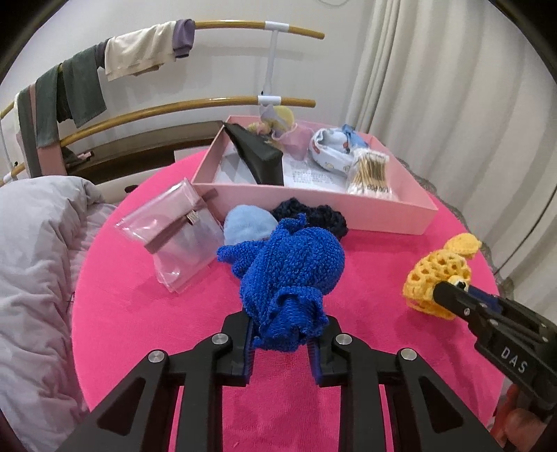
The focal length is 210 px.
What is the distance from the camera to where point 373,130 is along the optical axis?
1333mm

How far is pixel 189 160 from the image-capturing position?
13.58 inches

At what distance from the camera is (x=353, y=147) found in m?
0.320

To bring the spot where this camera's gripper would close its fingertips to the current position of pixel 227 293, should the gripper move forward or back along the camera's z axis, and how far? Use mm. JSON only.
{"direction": "forward", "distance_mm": 68}

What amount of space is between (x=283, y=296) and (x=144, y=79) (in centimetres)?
160.3

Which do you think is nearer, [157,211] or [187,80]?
[157,211]

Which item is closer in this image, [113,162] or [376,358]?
[376,358]

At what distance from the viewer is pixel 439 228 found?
0.314 m

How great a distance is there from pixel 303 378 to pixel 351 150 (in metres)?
0.322

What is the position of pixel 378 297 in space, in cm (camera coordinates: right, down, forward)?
(10.5, 5.8, 21.5)

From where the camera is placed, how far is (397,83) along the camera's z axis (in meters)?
0.995

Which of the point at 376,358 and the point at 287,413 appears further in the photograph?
the point at 287,413

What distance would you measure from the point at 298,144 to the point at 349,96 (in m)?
1.707

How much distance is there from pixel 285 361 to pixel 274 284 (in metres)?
0.118

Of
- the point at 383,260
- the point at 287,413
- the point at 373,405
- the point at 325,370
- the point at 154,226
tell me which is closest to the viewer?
the point at 373,405

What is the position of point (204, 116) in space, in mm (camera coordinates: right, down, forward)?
(-535, -891, 1284)

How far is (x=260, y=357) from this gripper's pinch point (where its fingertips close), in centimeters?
7.1

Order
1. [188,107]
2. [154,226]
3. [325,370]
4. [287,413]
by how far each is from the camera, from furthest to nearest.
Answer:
[188,107]
[154,226]
[287,413]
[325,370]

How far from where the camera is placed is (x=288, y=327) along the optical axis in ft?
0.240

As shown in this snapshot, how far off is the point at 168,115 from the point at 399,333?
5.357 feet

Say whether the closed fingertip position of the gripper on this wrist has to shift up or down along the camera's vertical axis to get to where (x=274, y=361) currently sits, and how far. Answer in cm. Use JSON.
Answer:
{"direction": "down", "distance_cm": 6.3}

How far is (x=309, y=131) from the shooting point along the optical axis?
1.102ft

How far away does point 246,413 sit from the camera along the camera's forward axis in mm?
132

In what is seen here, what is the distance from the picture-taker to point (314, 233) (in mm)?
91

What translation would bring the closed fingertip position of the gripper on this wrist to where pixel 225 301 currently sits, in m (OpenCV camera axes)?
(-0.051, 0.019, 0.063)

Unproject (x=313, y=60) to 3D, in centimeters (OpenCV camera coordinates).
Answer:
(24.1, -136.2, 119.8)

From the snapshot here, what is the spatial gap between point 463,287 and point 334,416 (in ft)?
0.455
